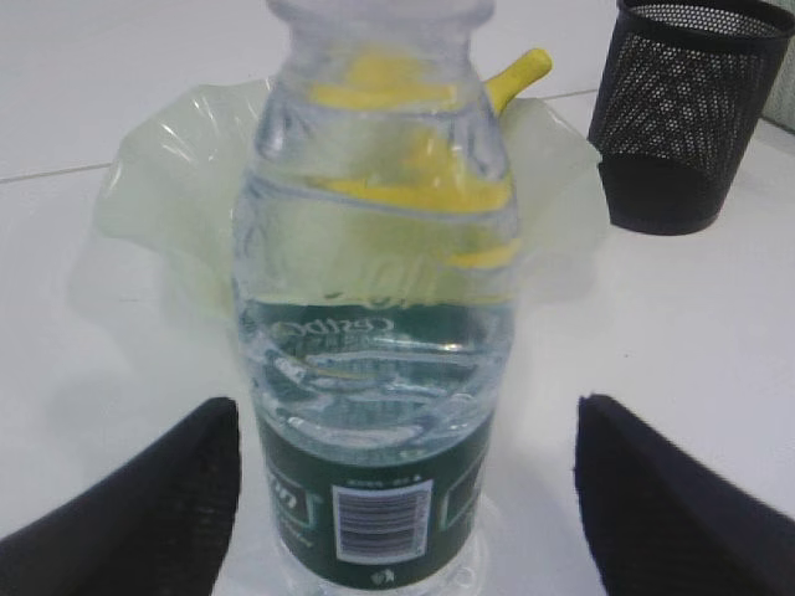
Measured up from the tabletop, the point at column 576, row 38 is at 0.000 m.
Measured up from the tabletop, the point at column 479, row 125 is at 0.046 m.
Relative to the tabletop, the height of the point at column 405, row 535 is 0.054 m.
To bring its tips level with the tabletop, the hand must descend 0.088 m.
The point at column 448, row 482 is 0.069 m above the tabletop.
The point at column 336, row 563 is 0.040 m above the tabletop.
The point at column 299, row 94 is 0.045 m above the tabletop.
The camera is 0.189 m above the tabletop.
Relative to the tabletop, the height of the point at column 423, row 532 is 0.053 m.
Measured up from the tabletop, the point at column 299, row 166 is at 0.015 m.
